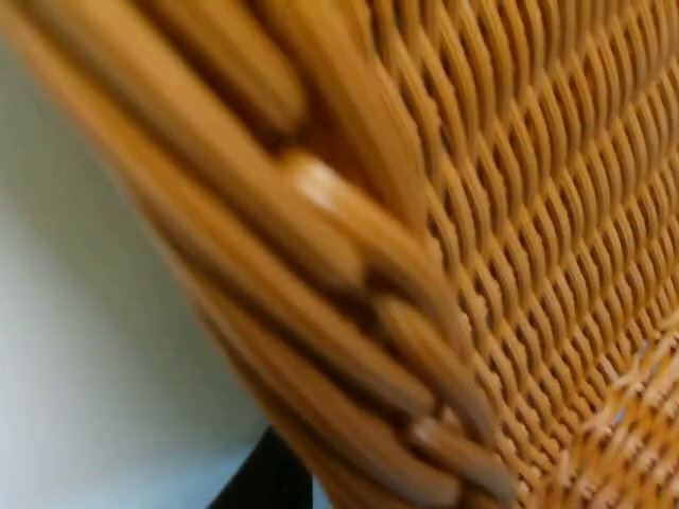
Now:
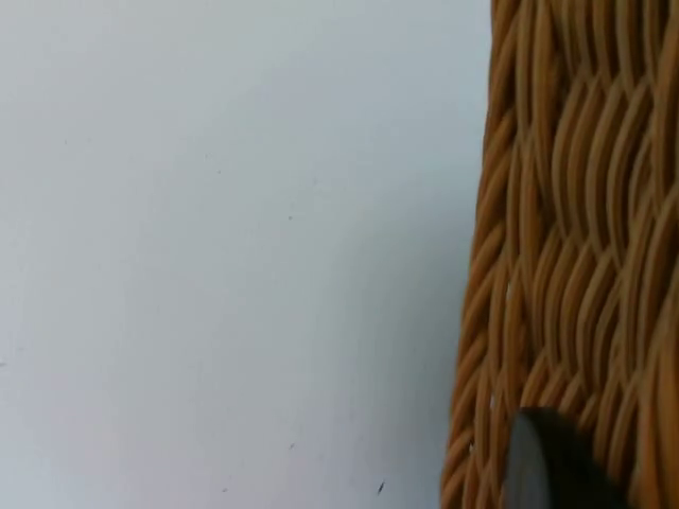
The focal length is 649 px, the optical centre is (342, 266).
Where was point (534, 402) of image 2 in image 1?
moved
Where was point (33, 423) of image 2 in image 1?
out of view
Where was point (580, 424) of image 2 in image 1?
on the gripper
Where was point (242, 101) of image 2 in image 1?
out of view
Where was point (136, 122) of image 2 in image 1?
out of view
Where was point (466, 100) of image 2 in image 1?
out of view
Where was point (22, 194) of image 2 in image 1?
out of view
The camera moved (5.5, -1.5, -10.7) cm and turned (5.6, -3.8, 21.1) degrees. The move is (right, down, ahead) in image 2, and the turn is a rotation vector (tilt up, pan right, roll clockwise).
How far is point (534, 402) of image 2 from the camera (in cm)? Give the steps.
Match in image 1: it moved, so can't triangulate
Estimated depth: about 11.6 cm
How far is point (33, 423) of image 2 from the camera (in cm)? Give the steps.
Match in image 1: out of view, so can't triangulate
Estimated depth: about 20.9 cm
